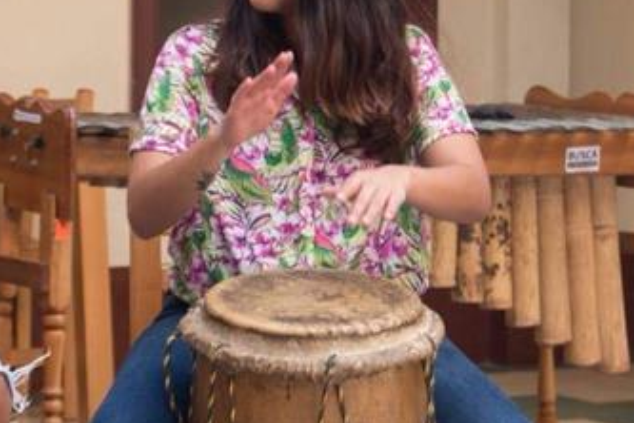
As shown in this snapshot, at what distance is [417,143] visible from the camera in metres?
7.31

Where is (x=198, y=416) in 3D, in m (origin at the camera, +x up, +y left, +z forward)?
(-0.32, 0.18, 6.37)

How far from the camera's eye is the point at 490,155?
9.11 meters

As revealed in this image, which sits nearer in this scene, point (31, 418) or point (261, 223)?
point (261, 223)

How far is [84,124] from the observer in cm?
873

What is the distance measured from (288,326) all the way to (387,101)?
1.13m

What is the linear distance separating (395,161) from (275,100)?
3.09 ft

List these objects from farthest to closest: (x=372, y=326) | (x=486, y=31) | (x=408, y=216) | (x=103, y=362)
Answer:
(x=486, y=31) → (x=103, y=362) → (x=408, y=216) → (x=372, y=326)

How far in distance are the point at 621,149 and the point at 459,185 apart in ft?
8.49

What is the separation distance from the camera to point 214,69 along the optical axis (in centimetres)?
718

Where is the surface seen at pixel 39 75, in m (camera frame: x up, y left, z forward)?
(0.42, 0.86, 12.79)

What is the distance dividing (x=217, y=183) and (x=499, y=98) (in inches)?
299

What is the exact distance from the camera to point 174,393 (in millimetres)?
6657

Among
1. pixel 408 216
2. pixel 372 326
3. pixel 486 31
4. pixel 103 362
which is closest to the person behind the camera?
pixel 372 326

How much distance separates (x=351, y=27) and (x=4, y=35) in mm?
5556

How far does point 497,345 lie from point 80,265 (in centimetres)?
299

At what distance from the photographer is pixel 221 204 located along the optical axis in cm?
707

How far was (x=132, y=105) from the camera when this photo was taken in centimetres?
1300

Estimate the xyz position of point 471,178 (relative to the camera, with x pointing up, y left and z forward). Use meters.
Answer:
(0.06, -0.27, 7.18)

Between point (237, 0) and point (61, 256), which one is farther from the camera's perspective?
point (61, 256)

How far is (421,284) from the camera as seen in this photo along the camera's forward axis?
24.0 ft

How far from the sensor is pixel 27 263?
8939 mm

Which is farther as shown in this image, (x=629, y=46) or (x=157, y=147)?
(x=629, y=46)
